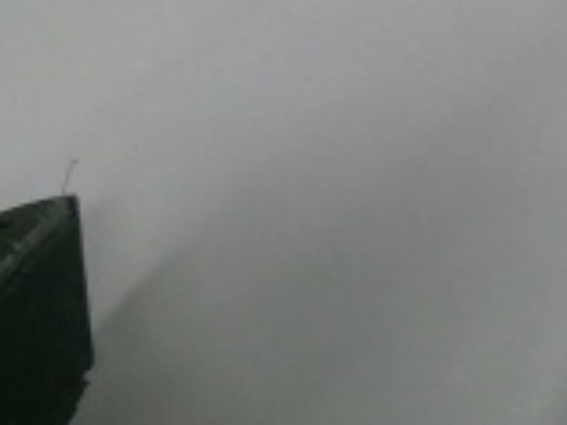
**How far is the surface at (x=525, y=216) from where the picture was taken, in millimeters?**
121 mm or so.

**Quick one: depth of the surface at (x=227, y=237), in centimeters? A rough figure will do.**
The depth is 12 cm.

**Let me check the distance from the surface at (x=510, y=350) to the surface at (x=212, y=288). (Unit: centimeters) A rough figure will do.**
About 4 cm.

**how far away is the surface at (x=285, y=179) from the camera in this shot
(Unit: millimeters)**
That's 126 mm.

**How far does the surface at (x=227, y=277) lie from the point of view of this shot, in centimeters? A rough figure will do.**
The depth is 12 cm.

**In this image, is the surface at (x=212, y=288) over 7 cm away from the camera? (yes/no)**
Yes.

